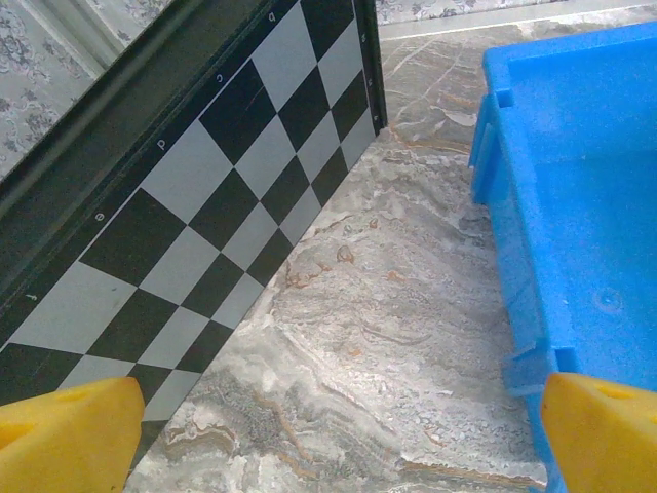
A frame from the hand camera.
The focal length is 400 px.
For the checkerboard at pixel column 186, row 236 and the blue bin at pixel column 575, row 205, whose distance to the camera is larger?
the blue bin
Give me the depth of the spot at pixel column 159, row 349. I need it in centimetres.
24 cm
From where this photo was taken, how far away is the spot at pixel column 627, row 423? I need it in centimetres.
7 cm
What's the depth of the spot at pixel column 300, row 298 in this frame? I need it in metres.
0.31 m
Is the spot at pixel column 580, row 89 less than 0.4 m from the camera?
yes
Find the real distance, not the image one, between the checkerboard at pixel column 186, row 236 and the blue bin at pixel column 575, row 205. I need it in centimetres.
27 cm
